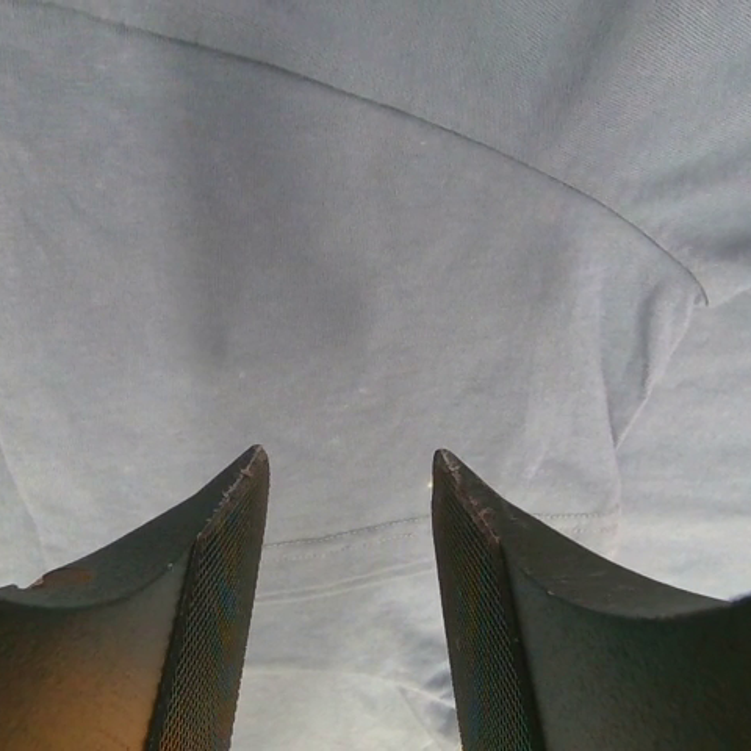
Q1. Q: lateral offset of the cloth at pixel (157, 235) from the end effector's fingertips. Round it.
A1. Measured left/right from the fingertips, the cloth at pixel (157, 235) sits 5 cm left.

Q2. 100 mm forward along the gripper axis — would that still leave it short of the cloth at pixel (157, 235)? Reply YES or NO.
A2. NO

